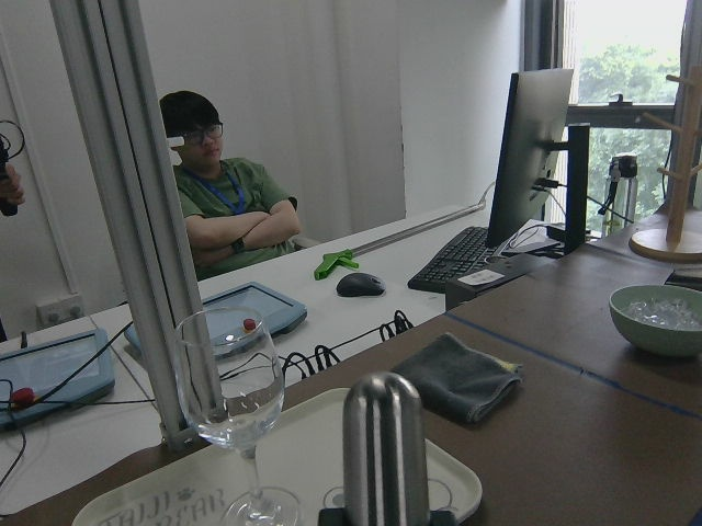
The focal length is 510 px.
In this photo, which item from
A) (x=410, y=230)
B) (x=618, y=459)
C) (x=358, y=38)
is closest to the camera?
(x=618, y=459)

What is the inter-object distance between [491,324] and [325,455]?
0.344 metres

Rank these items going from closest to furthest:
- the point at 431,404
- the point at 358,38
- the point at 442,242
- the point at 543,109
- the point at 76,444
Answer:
the point at 431,404, the point at 76,444, the point at 543,109, the point at 442,242, the point at 358,38

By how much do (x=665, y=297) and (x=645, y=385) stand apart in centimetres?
17.1

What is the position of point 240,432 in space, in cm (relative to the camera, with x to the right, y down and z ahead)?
(-7.9, 11.8, 36.2)

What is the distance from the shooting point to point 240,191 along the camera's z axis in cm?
180.6

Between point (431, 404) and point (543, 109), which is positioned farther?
point (543, 109)

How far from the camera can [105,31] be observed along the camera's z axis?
1.307 feet

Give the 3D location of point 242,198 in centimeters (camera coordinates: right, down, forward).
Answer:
(-38.2, -23.7, 179.8)

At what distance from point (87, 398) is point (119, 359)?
0.401ft

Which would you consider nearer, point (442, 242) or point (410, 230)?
point (442, 242)

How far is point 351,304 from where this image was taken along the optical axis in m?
1.079

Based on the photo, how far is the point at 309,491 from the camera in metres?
0.466

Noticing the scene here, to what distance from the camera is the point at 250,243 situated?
173.4 centimetres

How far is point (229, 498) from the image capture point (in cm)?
46.5

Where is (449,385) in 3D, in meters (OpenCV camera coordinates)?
(0.112, 0.137, 0.586)

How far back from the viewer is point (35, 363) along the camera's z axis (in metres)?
0.891

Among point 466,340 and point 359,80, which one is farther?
point 359,80

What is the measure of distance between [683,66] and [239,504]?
4.128 ft

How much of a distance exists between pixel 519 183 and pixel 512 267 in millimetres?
174

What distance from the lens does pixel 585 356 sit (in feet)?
2.108

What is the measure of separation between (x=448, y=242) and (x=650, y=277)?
615mm

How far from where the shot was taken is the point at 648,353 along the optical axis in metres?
0.638
